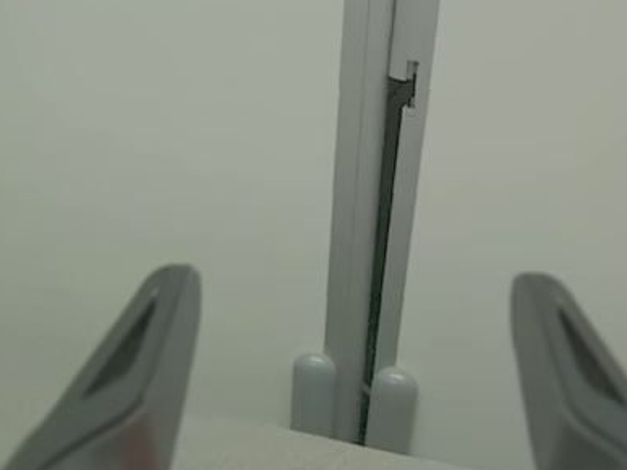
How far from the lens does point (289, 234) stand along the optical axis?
64.6 centimetres

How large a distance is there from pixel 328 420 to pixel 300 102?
27.9 centimetres

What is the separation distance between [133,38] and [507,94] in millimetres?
290

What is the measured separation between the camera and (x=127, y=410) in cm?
8.2

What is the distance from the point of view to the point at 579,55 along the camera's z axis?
0.527m

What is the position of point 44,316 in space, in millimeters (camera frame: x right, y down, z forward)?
(-252, 76, 755)

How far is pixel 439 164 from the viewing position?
1.923 feet

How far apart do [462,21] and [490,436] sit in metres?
0.345

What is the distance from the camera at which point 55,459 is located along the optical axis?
3.04 inches

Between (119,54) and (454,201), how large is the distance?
28.6cm

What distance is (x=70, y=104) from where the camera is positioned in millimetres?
660

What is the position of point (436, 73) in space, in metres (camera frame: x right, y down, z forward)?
(0.088, -0.117, 0.562)

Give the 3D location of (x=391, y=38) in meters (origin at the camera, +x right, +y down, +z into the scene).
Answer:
(0.057, -0.145, 0.574)

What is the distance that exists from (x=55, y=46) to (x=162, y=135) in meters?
0.110

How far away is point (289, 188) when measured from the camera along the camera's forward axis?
2.072 feet

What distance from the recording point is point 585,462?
7.7 cm

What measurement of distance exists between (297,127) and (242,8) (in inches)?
3.75

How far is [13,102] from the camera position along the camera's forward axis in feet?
2.217
